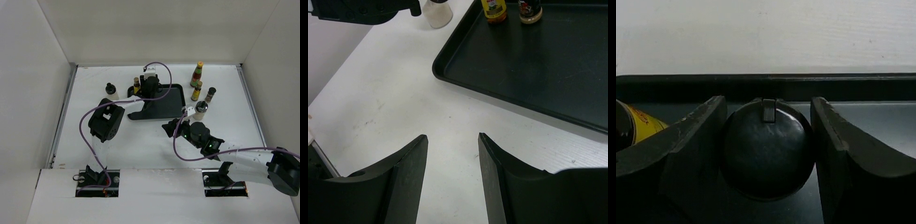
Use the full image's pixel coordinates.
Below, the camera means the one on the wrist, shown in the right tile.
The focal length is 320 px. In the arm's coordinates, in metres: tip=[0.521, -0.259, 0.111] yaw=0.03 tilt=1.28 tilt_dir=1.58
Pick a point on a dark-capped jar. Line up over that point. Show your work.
Dark-capped jar: pixel (768, 150)
Going straight down, the gripper lands at: (767, 104)
Offset right in the picture ≈ -0.001 m
Offset up in the picture ≈ -0.024 m
Picture right, in the arm's axes = (cos(yaw), sin(yaw)) = (cos(0.03), sin(0.03)) = (1.000, 0.030)
Picture up, in the arm's axes = (-sin(yaw), cos(yaw)) = (-0.030, 1.000)
Move = offset right · picture right + offset up · picture up = -0.001 · (1.000, 0.030) + (-0.024) · (-0.030, 1.000) = (0.000, -0.024) m
Goal = tip + move = (0.521, -0.259) + (0.000, -0.024) = (0.521, -0.283) m
Distance to move = √(0.000² + (-0.024)²) = 0.024 m
Lined up before the move (within 0.02 m)? 0.024 ≥ 0.02, so no
